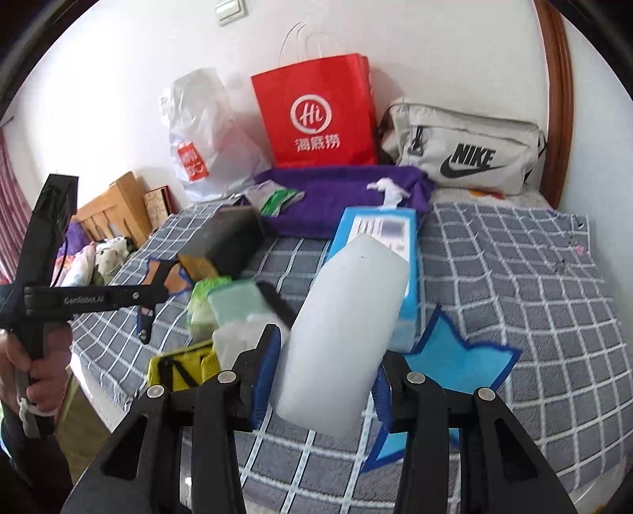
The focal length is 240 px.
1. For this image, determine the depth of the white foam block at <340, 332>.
Close to 9.2cm.
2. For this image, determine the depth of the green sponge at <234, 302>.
Close to 26.1cm.
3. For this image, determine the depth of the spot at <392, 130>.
Close to 43.9cm.
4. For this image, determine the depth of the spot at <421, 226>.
Close to 34.0cm.
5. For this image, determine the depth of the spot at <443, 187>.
Close to 43.0cm.
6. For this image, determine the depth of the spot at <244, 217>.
Close to 33.3cm.
